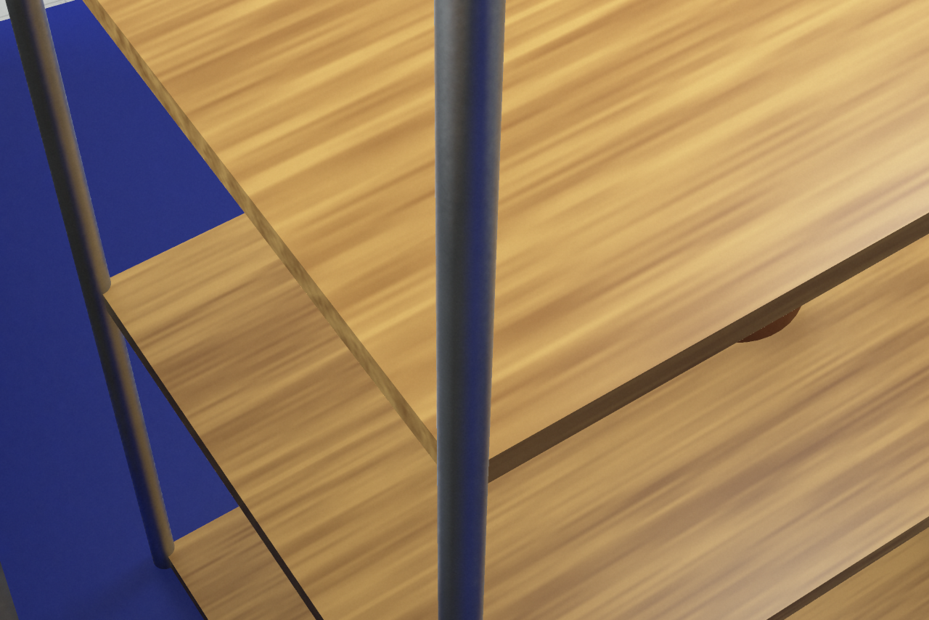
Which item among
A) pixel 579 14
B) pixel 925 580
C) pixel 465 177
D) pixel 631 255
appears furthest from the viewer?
pixel 925 580

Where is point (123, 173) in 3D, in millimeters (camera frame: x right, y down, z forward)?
(-197, -79, 1044)

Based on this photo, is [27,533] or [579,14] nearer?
[579,14]

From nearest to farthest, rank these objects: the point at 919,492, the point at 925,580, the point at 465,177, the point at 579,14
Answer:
the point at 465,177 → the point at 579,14 → the point at 919,492 → the point at 925,580

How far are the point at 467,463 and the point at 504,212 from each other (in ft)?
0.283

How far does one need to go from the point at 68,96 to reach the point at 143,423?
0.349 m

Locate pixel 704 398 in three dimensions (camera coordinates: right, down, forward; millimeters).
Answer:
(91, 33, 687)

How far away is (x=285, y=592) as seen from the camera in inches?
34.32

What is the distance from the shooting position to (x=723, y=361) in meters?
0.697

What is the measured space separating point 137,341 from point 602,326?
0.302m

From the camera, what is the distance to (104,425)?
941mm

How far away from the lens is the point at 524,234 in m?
0.462

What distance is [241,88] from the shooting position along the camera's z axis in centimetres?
49.1

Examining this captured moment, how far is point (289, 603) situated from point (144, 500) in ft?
0.289

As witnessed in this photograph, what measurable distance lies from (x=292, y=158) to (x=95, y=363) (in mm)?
515

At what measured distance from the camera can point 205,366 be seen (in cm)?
69.4

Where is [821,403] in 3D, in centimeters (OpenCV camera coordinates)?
(13.5, 3.5, 68.6)

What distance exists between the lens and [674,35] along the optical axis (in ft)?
1.657

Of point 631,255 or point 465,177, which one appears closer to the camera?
point 465,177

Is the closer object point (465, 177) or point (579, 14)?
point (465, 177)

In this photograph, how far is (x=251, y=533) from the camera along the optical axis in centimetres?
89.1

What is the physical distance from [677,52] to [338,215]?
10.9 centimetres

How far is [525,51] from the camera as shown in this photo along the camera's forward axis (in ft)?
1.644
